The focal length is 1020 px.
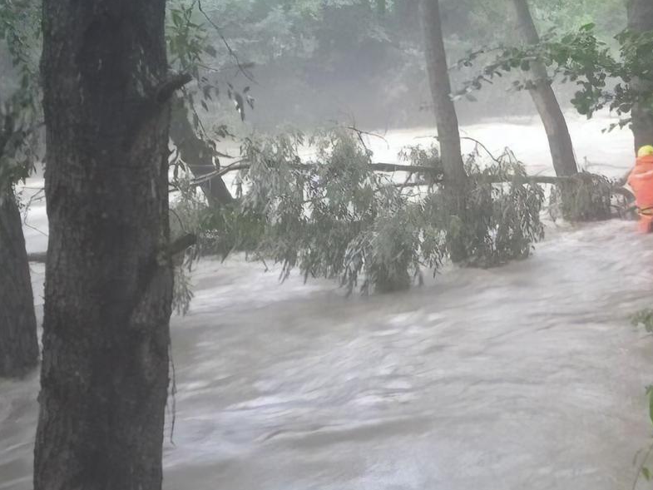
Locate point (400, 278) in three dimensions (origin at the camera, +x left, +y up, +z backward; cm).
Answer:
(-80, -36, -1105)

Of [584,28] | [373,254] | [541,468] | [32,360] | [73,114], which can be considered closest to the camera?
[73,114]

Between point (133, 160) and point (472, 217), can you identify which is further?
point (472, 217)

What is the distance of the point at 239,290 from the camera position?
39.8 feet

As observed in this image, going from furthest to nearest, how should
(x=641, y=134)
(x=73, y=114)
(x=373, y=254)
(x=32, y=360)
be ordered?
(x=641, y=134) → (x=373, y=254) → (x=32, y=360) → (x=73, y=114)

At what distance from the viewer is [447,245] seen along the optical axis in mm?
11650

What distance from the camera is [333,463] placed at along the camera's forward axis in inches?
237

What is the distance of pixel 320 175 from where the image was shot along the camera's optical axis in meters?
10.7

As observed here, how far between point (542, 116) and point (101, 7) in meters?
11.7

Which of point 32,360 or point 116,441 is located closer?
point 116,441

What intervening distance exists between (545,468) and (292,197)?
549 centimetres

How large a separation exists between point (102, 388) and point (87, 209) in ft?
2.22

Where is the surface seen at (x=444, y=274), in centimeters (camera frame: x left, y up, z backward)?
(-136, -34, -1167)

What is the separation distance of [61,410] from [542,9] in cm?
2168

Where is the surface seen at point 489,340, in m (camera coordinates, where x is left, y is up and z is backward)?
(-1.39, -0.81, -8.67)

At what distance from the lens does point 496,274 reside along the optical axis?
37.3ft

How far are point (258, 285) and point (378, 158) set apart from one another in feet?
48.3

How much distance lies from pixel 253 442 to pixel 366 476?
1156 millimetres

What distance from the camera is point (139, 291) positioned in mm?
3843

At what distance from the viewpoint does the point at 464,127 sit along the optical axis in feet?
94.2

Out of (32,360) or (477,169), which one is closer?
(32,360)

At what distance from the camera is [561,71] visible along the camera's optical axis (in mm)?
7522

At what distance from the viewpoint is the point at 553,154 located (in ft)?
48.9
